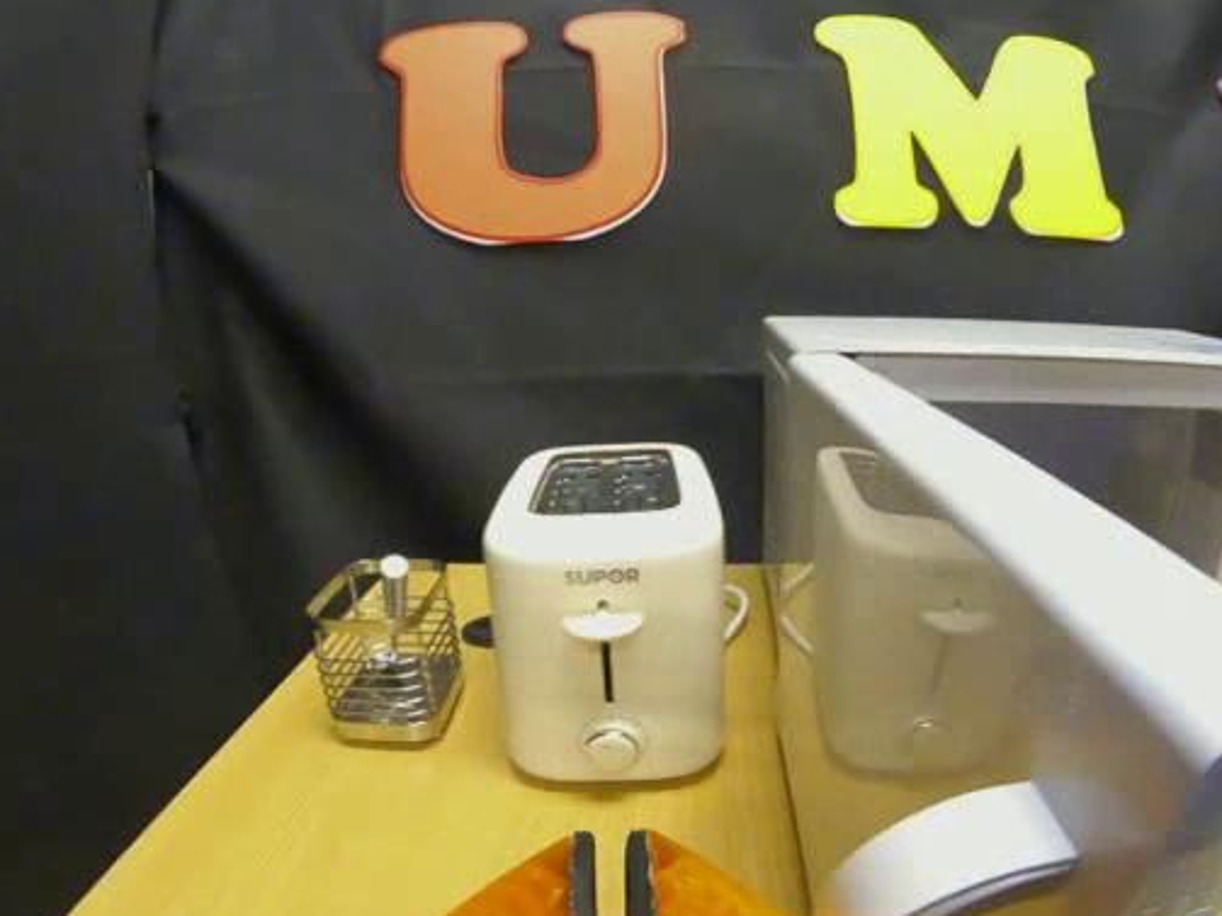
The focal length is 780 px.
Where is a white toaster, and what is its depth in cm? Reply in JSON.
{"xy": [603, 545], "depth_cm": 35.5}
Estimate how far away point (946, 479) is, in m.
0.162
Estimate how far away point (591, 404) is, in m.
0.745
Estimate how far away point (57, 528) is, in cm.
56.1
